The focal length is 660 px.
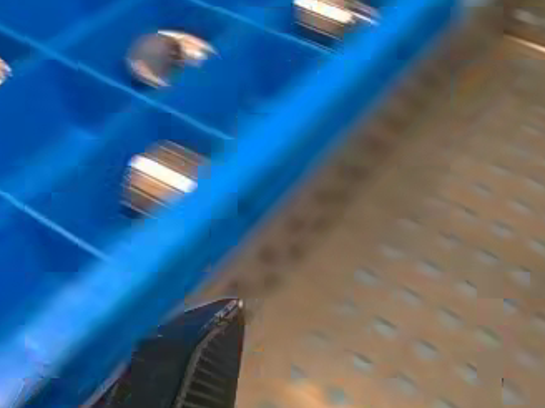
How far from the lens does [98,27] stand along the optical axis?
309mm

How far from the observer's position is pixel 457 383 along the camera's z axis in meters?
0.223

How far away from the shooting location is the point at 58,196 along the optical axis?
0.815 ft

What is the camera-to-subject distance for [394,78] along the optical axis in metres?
0.302

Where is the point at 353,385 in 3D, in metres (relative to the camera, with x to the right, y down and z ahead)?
(0.028, 0.063, 0.224)

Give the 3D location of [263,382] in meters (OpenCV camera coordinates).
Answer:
(-0.003, 0.061, 0.224)

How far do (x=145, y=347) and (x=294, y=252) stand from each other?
175 mm

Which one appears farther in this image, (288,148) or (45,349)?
(288,148)

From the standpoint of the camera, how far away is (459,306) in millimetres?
244

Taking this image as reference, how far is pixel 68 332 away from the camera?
178mm

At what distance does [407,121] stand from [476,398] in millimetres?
134

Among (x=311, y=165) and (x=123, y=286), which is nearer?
(x=123, y=286)

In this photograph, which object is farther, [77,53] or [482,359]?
[77,53]

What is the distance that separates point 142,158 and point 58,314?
3.87 inches

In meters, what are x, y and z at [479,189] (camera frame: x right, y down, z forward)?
(0.090, -0.006, 0.281)

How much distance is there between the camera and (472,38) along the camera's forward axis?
0.338m

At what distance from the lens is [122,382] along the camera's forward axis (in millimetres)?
76

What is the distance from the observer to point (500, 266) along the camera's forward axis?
256mm

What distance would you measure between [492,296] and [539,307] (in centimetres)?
1.8

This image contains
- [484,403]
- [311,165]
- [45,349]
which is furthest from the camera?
[311,165]

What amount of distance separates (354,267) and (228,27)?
12.8 centimetres

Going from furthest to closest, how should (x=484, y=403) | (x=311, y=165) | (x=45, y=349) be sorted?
(x=311, y=165)
(x=484, y=403)
(x=45, y=349)

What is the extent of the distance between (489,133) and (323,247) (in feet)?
0.344
